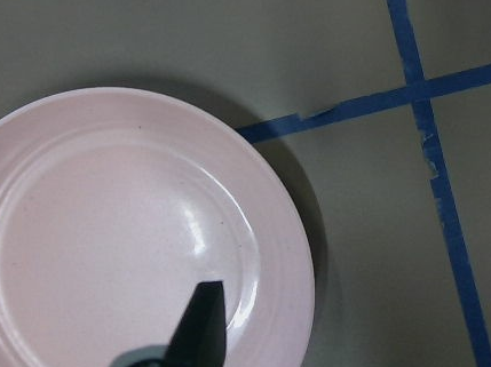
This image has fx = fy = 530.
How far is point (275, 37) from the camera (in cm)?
26.9
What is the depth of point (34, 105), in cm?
25.7
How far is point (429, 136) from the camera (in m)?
0.270
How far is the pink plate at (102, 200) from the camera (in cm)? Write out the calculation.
True span ≈ 14.0 cm
Edges: (131, 89), (131, 350)
Span in the image = 350 - 89 = 261 px
Depth = focal length · true span / span in the image = 530 · 14.0 / 261 = 28.4 cm
